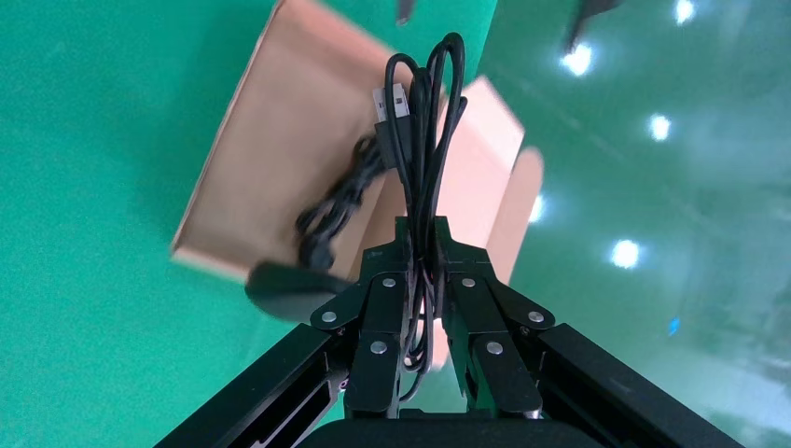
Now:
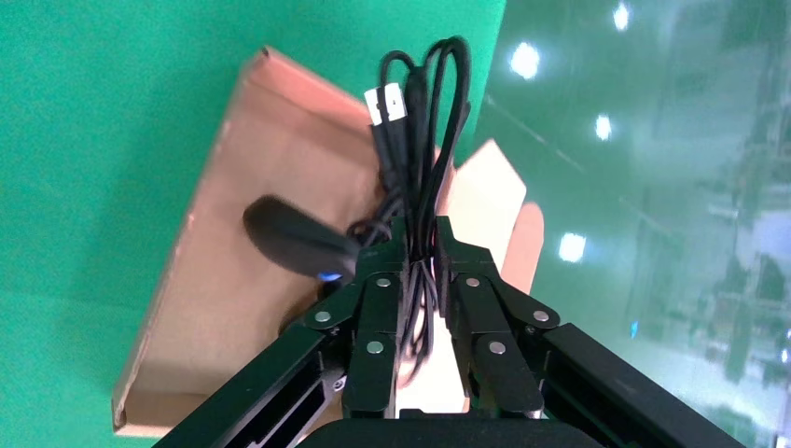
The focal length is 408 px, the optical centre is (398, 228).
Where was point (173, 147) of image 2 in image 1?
[219, 64]
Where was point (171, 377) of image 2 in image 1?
[206, 241]
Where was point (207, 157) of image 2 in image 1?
[244, 74]
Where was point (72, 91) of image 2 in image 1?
[151, 14]
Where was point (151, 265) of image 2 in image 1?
[197, 151]
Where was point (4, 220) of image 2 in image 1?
[101, 101]
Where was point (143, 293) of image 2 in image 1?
[190, 172]
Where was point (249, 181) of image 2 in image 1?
[276, 97]
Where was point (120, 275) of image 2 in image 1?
[175, 155]
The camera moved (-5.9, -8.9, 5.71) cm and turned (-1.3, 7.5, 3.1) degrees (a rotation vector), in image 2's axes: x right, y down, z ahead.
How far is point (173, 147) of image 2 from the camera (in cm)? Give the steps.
In image 1: (219, 64)
Lens distortion: small
Without the rotation = (219, 64) rotated by (1.3, -7.5, -3.1) degrees = (139, 53)
Disparity in y = 53 − 147 = -94 px
Pixels from centre = 53 − 228 = -175 px
Depth = (focal length × move down − pixels from centre × move ahead) / disparity = (408 × (-8.9) − (-175) × 5.71) / (-94) = (-3631.2 − (-999.25)) / (-94) = -2631.95 / (-94) = 28.0 cm
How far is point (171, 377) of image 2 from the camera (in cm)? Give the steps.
In image 1: (206, 241)
Lens distortion: small
Without the rotation = (206, 241) rotated by (1.3, -7.5, -3.1) degrees = (137, 245)
Disparity in y = 245 − 377 = -132 px
Pixels from centre = 245 − 228 = 17 px
Depth = (focal length × move down − pixels from centre × move ahead) / disparity = (408 × (-8.9) − 17 × 5.71) / (-132) = (-3631.2 − 97.07) / (-132) = -3728.27 / (-132) = 28.2 cm
